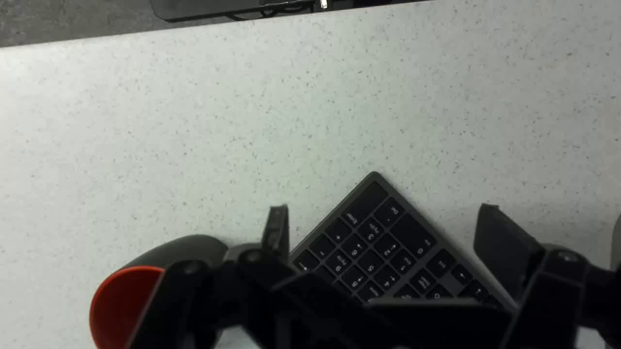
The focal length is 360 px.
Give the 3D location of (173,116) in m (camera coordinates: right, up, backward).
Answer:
(-0.117, 0.050, -0.299)

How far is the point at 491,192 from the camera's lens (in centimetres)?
28.7

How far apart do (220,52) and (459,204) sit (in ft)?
0.754

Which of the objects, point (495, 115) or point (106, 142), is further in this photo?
point (106, 142)

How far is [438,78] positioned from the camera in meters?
0.276

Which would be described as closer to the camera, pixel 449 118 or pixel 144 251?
pixel 449 118

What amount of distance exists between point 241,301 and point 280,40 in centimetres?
22.3

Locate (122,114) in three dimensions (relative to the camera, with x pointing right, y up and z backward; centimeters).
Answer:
(-16.2, 5.2, -30.2)

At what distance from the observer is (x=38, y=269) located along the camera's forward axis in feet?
1.098

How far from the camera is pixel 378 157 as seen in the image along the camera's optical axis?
0.290 m

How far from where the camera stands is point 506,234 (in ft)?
0.444

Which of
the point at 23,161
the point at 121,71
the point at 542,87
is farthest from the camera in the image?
the point at 23,161

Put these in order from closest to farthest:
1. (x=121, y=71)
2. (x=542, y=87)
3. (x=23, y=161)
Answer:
(x=542, y=87) → (x=121, y=71) → (x=23, y=161)

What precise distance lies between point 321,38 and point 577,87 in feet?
0.644

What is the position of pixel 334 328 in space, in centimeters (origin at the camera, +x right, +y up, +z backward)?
(0.5, -3.4, -7.9)

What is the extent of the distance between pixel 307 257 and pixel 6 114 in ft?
0.949

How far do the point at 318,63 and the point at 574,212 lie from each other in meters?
0.236

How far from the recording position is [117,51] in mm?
294

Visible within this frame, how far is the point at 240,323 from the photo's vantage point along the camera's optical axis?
0.118 meters

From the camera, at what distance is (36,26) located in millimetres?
1082

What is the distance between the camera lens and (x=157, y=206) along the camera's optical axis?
314 mm

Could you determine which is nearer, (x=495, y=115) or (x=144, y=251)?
(x=495, y=115)

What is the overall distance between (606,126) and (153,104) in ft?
1.177
